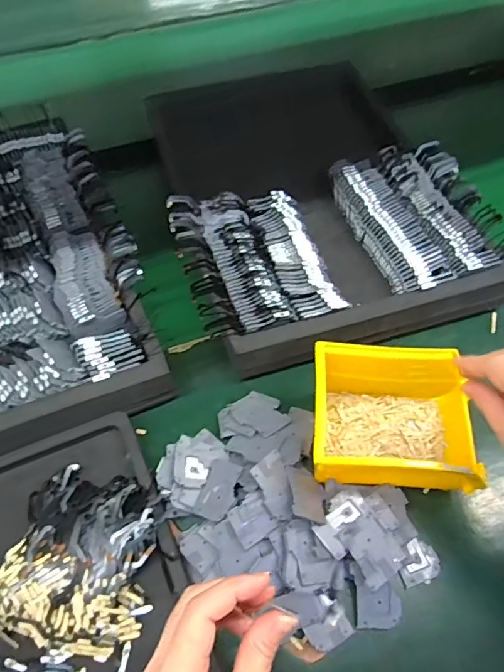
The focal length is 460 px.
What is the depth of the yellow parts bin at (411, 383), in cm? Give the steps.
Edges: (314, 469), (485, 470)
Physical span ≈ 14.4 cm
Apparent span = √((485 − 314)² + (470 − 469)²) = 171 px
Depth = focal length × physical span / apparent span = 460 × 14.4 / 171 = 38.7 cm
